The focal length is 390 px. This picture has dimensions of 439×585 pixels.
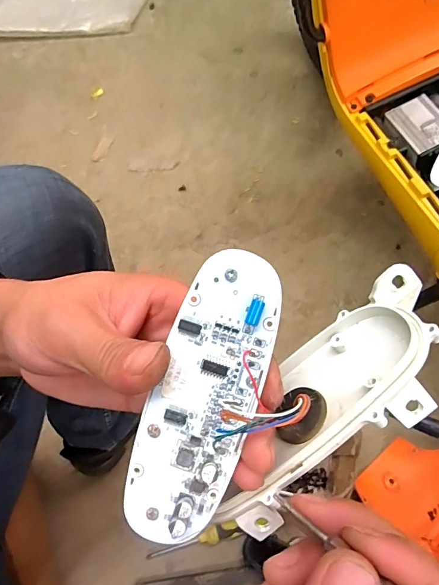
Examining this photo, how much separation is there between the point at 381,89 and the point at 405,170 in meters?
0.14

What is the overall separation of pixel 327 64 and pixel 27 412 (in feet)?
2.10

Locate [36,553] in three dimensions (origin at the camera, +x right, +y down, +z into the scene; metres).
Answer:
(-0.243, 0.348, 0.504)

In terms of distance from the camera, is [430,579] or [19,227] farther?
[19,227]

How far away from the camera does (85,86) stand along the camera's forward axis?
3.411 feet

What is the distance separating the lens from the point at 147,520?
0.479ft

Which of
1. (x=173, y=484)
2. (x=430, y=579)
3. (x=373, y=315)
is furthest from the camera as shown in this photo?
(x=373, y=315)

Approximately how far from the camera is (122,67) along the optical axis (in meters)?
1.07

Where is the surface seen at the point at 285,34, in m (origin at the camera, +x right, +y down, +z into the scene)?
(0.176, -0.669, 1.083)

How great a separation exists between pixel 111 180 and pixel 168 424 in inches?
34.05

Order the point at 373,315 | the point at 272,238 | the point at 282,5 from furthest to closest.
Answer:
1. the point at 282,5
2. the point at 272,238
3. the point at 373,315

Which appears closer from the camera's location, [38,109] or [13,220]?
[13,220]

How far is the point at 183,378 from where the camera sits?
0.501ft

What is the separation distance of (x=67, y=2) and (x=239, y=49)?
0.51 metres

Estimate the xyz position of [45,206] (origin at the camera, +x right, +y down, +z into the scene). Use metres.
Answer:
(-0.131, -0.063, 0.307)

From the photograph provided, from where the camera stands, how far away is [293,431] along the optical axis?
0.550ft

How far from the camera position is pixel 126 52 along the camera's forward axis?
1.09 meters

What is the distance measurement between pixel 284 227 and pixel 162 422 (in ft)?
2.44

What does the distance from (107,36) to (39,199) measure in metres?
1.02

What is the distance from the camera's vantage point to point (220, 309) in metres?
0.16

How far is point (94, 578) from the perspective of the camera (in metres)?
0.59

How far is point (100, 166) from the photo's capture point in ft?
3.07

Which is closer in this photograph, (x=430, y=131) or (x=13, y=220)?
(x=13, y=220)
